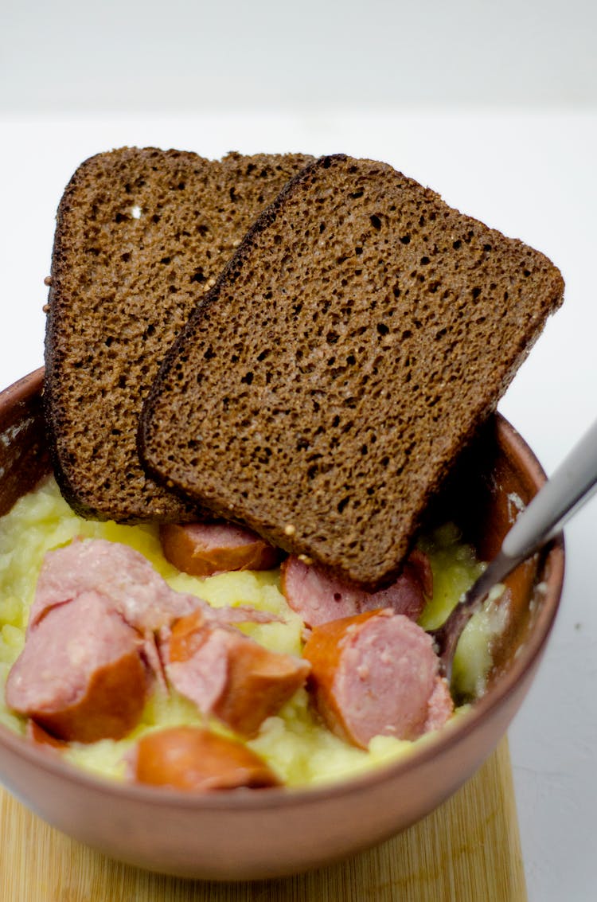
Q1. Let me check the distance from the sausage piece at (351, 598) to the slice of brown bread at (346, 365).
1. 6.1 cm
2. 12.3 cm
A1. 1

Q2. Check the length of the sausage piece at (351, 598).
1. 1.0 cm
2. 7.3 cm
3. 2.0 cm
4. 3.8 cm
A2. 4

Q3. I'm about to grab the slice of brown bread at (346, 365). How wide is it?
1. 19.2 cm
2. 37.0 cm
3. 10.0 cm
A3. 3

